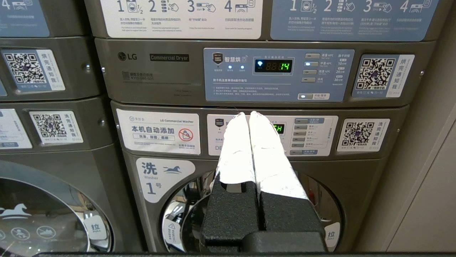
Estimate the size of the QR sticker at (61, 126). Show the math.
Real size ~ 9.6 cm
Edge pixels: (35, 127), (78, 126)
Apparent size = sqrt((78 - 35)**2 + (127 - 126)**2) = 43 px
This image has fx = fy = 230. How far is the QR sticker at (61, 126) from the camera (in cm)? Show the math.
Depth = focal length * real size / apparent size = 230 * 9.6 / 43 = 51.3 cm
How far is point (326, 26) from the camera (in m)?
0.396
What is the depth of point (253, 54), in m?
0.419
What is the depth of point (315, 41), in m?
0.409
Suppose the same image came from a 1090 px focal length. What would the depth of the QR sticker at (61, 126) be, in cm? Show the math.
Depth = focal length * real size / apparent size = 1090 * 9.6 / 43 = 243.3 cm
